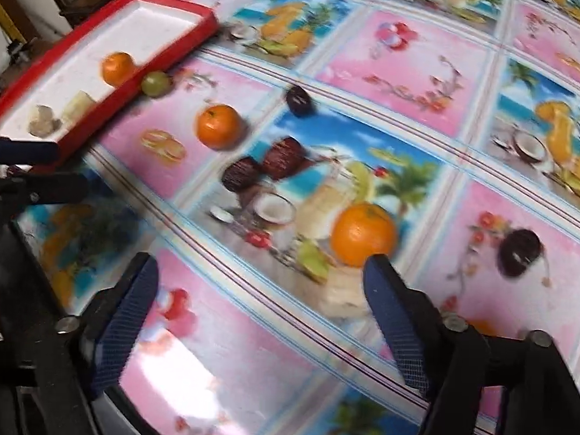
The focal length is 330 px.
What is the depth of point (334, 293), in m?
0.15
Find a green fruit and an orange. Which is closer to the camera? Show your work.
Green fruit: pixel (156, 85), depth ~ 28.7 cm
Orange: pixel (365, 230), depth ~ 16.0 cm
Comparison: 16.0 < 28.7
Closer to the camera: orange
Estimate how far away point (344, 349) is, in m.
0.15
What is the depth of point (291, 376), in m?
0.15
